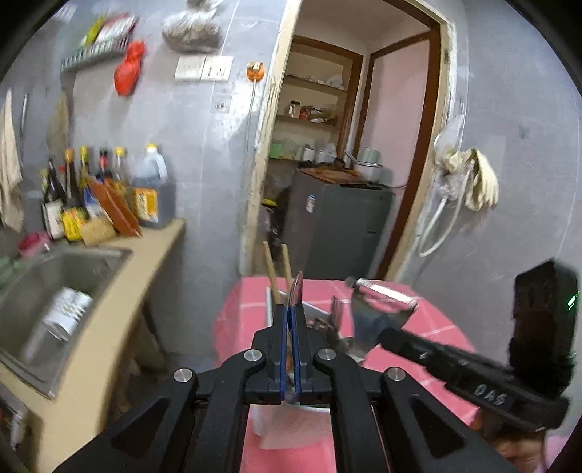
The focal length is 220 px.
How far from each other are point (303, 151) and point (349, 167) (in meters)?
0.60

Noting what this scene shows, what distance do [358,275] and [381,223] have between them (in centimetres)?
38.0

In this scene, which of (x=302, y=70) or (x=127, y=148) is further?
(x=302, y=70)

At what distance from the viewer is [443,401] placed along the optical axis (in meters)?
0.24

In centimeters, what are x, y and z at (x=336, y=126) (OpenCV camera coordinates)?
(45.4, -118.9, 181.7)

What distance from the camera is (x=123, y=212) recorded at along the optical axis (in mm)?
469

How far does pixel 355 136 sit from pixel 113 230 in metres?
1.88

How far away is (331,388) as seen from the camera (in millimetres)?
64

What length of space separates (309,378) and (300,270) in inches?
51.64

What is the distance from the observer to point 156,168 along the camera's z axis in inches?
20.80

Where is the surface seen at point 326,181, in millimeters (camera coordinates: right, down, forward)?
(205, -378, 1130)

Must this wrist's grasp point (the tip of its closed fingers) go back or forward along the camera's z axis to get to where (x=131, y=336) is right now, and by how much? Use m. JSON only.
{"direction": "forward", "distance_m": 0.158}

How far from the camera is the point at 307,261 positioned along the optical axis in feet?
4.23

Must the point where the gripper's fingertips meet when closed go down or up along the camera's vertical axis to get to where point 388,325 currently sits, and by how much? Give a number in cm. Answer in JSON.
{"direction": "down", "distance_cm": 1.9}

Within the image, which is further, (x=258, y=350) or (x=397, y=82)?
(x=397, y=82)

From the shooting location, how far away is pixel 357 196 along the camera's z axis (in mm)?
1168

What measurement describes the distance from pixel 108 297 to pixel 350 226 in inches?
46.79

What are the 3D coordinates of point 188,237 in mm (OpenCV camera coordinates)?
(-344, -56, 722)

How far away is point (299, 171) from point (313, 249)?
538 mm

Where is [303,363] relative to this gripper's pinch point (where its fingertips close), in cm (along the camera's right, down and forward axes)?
(0.6, 0.5, -5.6)

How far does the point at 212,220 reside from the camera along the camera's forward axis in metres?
0.71

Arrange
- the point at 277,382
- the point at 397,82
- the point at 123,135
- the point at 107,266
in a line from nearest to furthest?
the point at 277,382
the point at 107,266
the point at 123,135
the point at 397,82

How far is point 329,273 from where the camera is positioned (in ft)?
4.52

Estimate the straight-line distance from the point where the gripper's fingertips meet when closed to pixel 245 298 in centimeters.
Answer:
31.2

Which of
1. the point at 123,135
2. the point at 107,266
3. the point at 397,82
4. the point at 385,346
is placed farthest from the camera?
the point at 397,82

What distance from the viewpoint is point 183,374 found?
0.07m

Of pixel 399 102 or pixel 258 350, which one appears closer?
pixel 258 350
